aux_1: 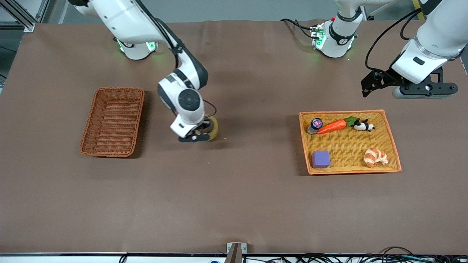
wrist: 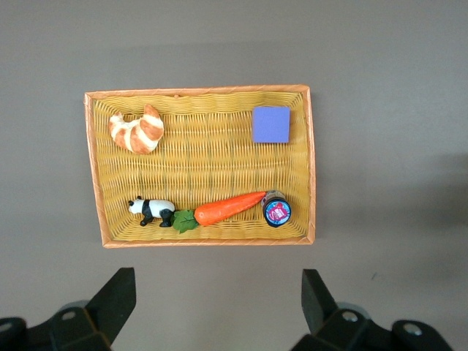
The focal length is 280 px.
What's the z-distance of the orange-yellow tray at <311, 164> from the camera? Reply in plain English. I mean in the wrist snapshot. The orange-yellow tray at <311, 164> has a depth from the camera of 49.3 cm.
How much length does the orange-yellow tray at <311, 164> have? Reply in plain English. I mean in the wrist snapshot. Physically, the orange-yellow tray at <311, 164> is about 39.7 cm in length.
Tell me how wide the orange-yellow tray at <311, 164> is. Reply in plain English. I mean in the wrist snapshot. The orange-yellow tray at <311, 164> measures 27.7 cm across.
